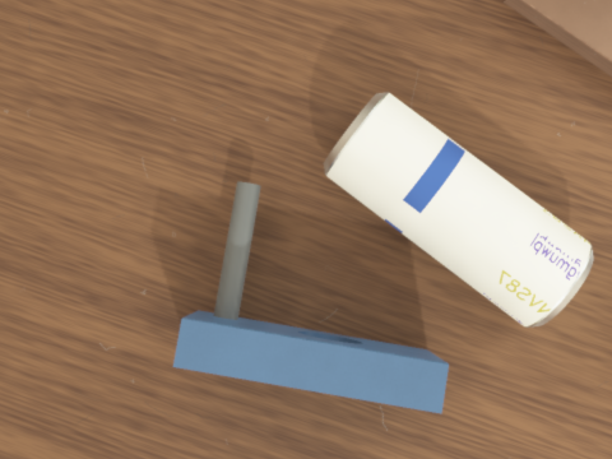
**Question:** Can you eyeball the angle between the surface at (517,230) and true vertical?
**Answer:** 78 deg

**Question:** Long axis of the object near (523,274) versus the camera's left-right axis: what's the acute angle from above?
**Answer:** 37 deg

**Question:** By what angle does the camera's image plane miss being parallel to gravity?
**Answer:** 88 deg

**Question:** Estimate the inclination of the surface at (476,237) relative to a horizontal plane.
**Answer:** 20 deg

